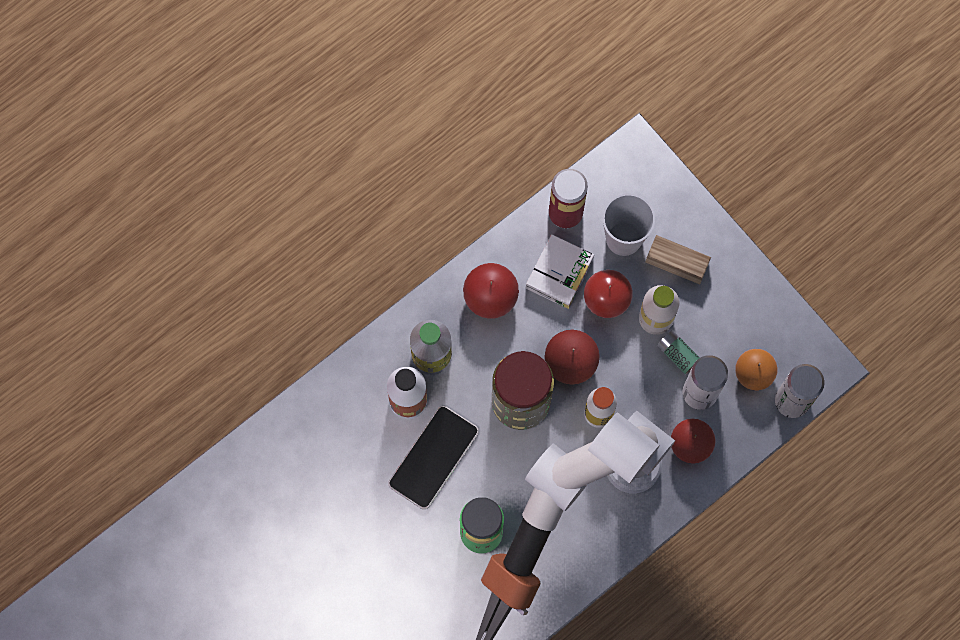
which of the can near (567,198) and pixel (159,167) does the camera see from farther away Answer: pixel (159,167)
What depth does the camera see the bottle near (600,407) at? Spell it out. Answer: two hundred ninety-four centimetres
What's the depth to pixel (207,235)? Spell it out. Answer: three hundred seventy-four centimetres
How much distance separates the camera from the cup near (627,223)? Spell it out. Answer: three hundred twelve centimetres
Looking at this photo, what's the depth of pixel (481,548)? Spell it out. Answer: two hundred ninety-four centimetres
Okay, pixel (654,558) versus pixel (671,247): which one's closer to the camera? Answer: pixel (671,247)
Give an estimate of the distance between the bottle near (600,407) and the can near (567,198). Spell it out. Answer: thirty-one centimetres
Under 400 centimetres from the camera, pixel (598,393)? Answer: yes
